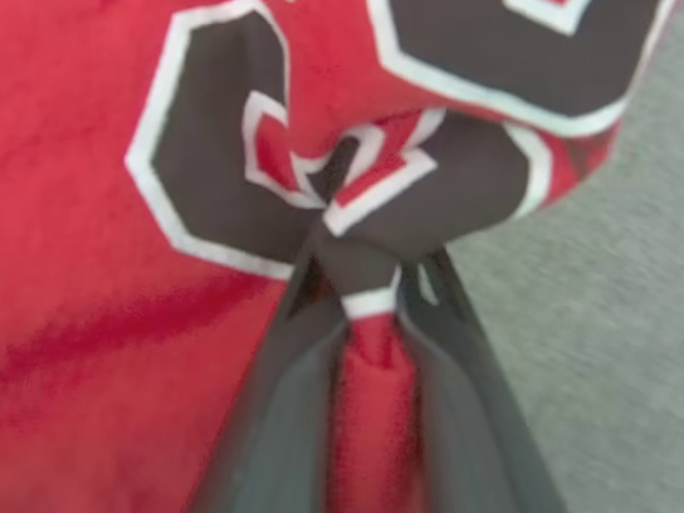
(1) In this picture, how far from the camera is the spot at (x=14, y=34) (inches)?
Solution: That's 3.9 in.
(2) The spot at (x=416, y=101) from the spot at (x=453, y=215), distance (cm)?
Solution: About 1.5 cm.
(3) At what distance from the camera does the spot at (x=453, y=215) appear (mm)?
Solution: About 77 mm from the camera.
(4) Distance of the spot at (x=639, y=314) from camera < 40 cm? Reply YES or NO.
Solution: YES.
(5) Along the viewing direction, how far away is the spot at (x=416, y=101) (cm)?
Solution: Roughly 7.4 cm from the viewpoint.
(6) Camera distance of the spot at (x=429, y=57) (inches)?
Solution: Estimated at 2.7 in.
